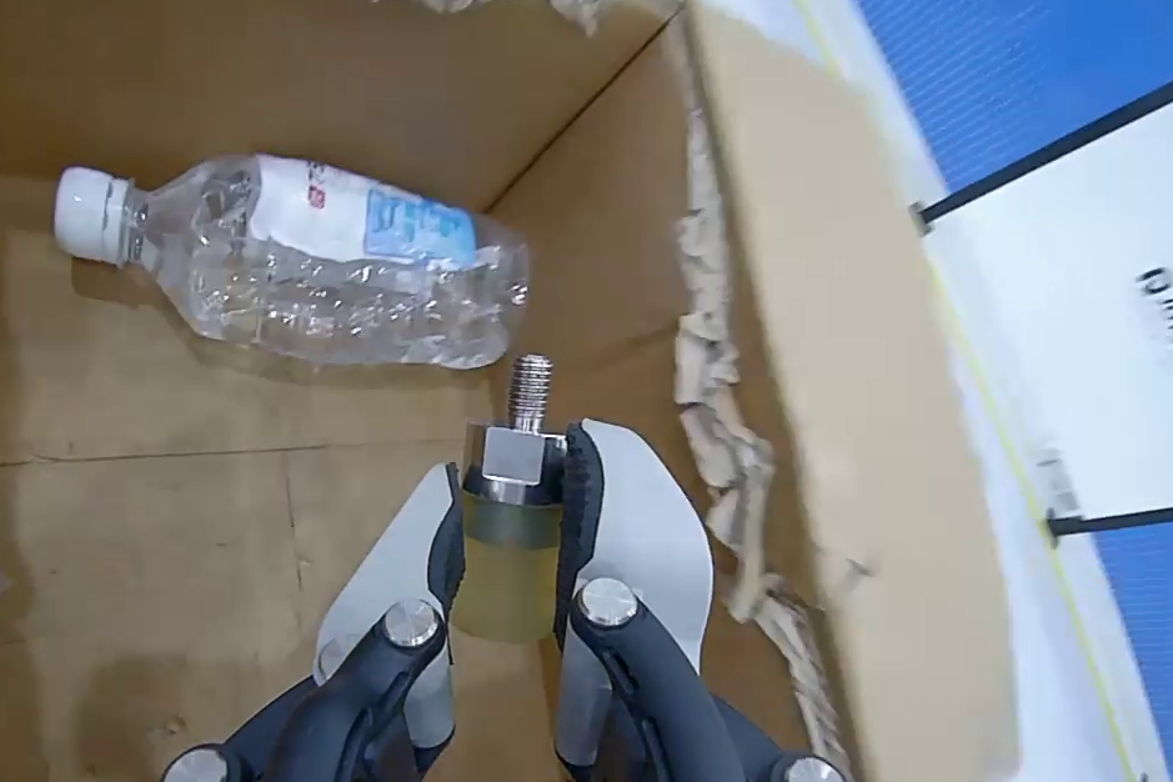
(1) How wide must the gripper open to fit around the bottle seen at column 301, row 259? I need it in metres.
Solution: 0.076 metres
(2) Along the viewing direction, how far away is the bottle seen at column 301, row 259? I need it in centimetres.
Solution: 23.8 centimetres
